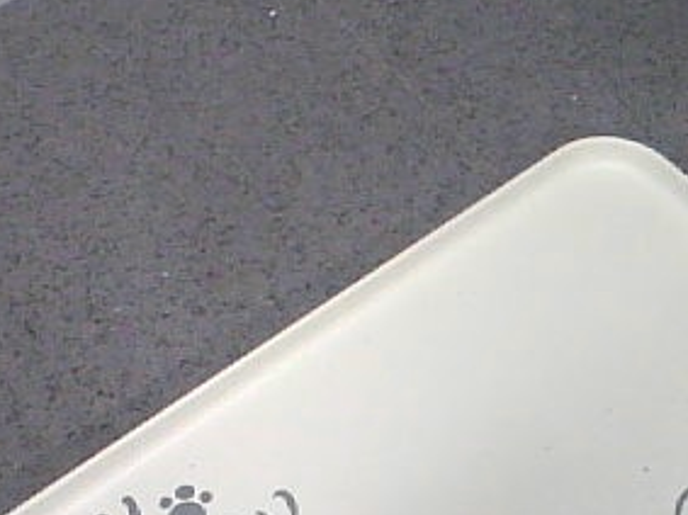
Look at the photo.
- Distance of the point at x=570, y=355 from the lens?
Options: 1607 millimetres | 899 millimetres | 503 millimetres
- 503 millimetres
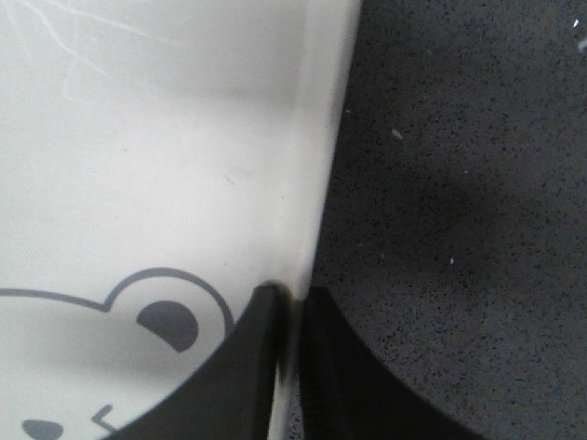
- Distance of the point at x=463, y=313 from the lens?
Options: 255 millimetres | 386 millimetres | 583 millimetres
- 255 millimetres
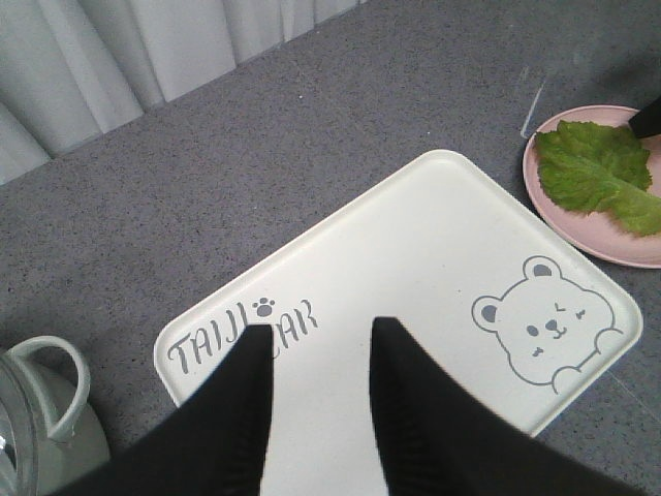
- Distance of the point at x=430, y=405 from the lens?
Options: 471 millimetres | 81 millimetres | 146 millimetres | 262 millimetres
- 81 millimetres
